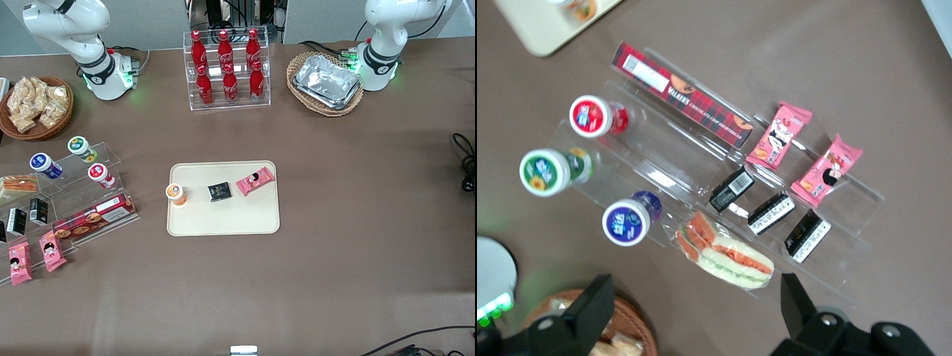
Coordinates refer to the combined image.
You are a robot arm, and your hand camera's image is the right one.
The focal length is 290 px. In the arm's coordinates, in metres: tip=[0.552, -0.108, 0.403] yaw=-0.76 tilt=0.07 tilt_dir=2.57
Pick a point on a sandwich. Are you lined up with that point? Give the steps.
Sandwich: at (727, 250)
Where the gripper would land: (725, 189)
Gap right in the picture ≈ 0.006 m
Gap up in the picture ≈ -0.059 m
Picture right, in the arm's axes = (cos(yaw), sin(yaw)) = (cos(-0.76), sin(-0.76)) = (0.725, -0.689)
Picture up, in the arm's axes = (-sin(yaw), cos(yaw)) = (0.689, 0.725)
Move = gap right · picture right + gap up · picture up = 0.006 · (0.725, -0.689) + (-0.059) · (0.689, 0.725) = (-0.036, -0.047) m
Target = tip + move = (0.552, -0.108) + (-0.036, -0.047) = (0.516, -0.155) m
Length of the move = √((-0.036)² + (-0.047)²) = 0.059 m
Lined up (within 0.02 m)? 0.059 ≥ 0.02, so no
